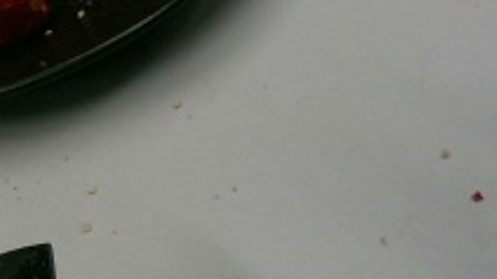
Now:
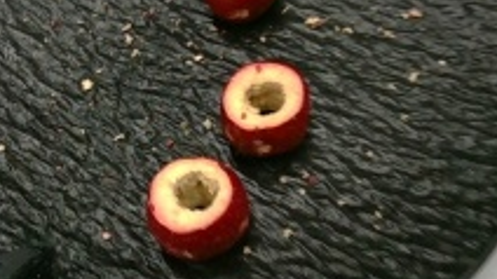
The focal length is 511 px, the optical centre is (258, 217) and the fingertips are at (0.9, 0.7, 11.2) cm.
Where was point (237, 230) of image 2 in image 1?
[29, 6]
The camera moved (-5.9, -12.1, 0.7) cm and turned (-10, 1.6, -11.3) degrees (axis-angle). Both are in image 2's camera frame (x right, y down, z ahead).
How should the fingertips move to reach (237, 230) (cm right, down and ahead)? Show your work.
Match in image 1: (29, 6)
Lens distortion: small
With the camera's turn undone = (29, 6) rotated by (10, -1.6, 11.3) degrees = (48, -160)
Parallax in y = -160 − 230 = -390 px
Pixels from centre = -160 − 217 = -377 px
Depth = (focal length × move down − pixels from centre × move ahead) ÷ parallax = (511 × (-12.1) − (-377) × 0.7) ÷ (-390) = (-6183.1 − (-263.9)) ÷ (-390) = -5919.2 ÷ (-390) = 15.2 cm
Right of the camera = (x − centre x) × depth ÷ focal length = (237 − 258) × 15.2 ÷ 511 = -0.6 cm
Down from the camera = (y − centre y) × depth ÷ focal length = (230 − 217) × 15.2 ÷ 511 = 0.4 cm
From the fingertips = (right, down, depth) − fingertips = (-0.6, 0.4, 15.2) − (0.9, 0.7, 11.2) = (-1.5, -0.3, 4.0) cm
Is that point where the fingertips would close? no
